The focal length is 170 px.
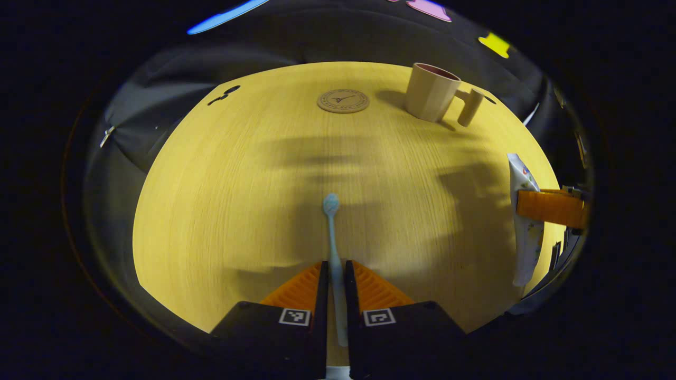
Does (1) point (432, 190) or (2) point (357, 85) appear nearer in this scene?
(1) point (432, 190)

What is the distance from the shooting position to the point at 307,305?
0.237 ft

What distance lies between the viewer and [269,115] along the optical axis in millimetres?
245

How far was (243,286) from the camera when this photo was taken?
0.133 metres

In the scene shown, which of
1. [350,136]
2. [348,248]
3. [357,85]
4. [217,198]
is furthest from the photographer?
[357,85]

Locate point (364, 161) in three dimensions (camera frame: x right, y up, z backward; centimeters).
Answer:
(3.3, 4.6, -20.5)

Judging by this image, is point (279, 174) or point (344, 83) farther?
point (344, 83)

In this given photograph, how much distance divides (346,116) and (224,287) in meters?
0.316

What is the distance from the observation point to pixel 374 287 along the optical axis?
92 millimetres

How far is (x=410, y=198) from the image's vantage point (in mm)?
181

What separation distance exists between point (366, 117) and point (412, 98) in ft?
0.301

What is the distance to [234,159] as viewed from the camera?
20.5 cm

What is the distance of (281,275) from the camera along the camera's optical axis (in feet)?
0.464

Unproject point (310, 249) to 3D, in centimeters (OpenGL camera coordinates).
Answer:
(-2.7, -6.1, -15.5)

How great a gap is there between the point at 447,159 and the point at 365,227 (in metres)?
0.175

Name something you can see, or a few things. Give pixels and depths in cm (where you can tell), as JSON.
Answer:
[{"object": "round coaster", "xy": [343, 100], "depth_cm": 26.2}, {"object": "cup", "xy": [430, 92], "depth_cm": 18.5}, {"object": "desktop", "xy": [237, 184], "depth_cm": 18.7}, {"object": "toothpaste tube", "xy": [523, 221]}, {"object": "toothbrush", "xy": [334, 248], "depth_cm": 15.0}]

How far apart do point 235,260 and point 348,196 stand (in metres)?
0.152

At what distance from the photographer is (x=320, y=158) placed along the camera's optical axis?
0.205 metres
